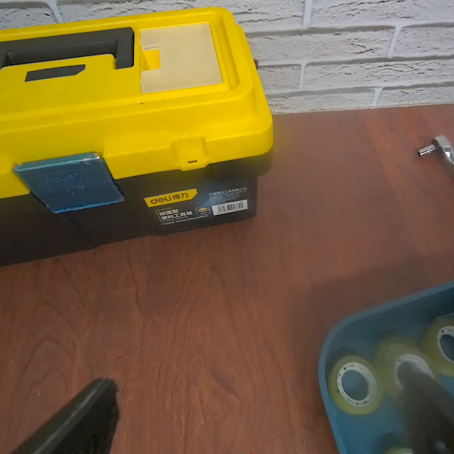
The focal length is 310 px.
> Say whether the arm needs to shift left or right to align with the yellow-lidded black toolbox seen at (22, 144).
left
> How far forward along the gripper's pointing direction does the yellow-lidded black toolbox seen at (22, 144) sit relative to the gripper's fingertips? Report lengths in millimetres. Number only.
173
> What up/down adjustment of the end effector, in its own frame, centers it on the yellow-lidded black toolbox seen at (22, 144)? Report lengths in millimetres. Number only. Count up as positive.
24
